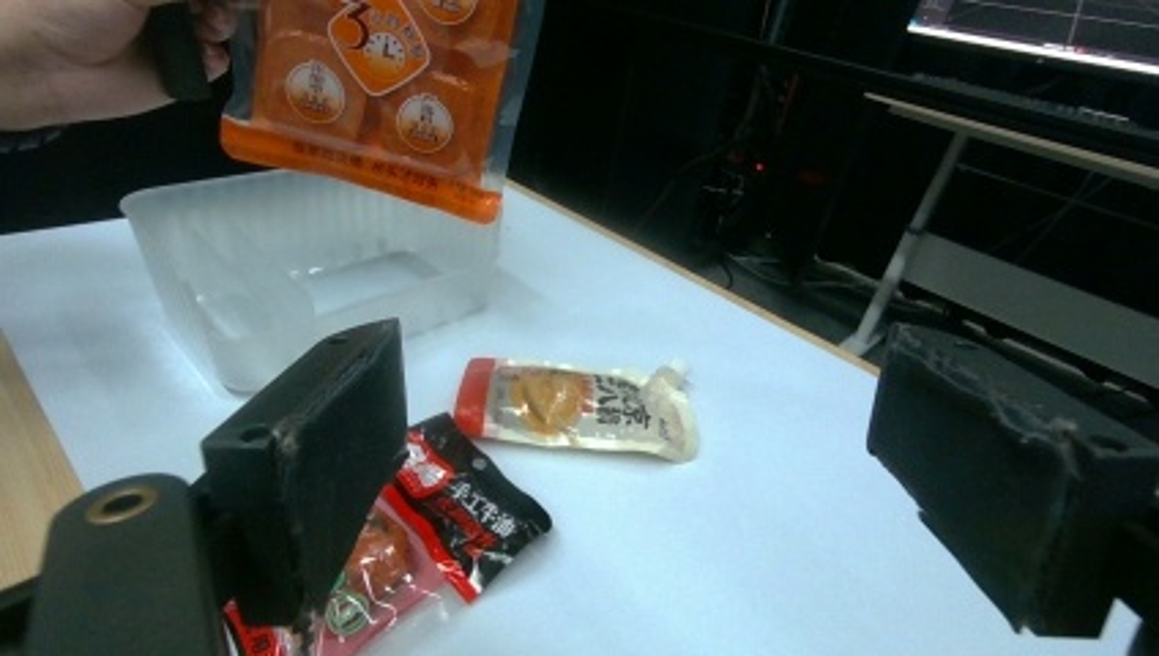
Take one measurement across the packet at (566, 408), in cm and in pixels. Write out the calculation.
Physical size ≈ 16.1 cm
Opposite edges: (455, 407), (690, 411)
Apparent size = √((690 − 455)² + (411 − 407)²) = 235 px
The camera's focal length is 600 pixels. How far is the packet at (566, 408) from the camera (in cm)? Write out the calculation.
Distance from the camera = focal length × physical size / apparent size = 600 × 16.1 / 235 = 41.1 cm
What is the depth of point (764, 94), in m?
1.90
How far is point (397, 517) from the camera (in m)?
0.30
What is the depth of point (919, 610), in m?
0.32
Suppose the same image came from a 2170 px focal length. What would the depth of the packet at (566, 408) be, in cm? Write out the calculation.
Distance from the camera = focal length × physical size / apparent size = 2170 × 16.1 / 235 = 148.7 cm
